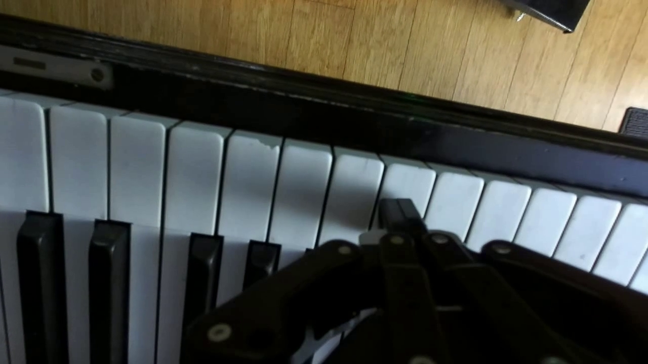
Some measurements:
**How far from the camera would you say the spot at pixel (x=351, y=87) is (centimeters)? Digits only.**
20.0

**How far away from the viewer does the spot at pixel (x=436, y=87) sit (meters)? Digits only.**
0.886

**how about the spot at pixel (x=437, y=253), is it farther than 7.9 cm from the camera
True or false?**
true

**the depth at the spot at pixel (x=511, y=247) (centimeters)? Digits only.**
11.9

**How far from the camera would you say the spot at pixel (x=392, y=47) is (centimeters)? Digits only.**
85.2

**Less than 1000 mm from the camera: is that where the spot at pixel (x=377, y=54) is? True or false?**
true

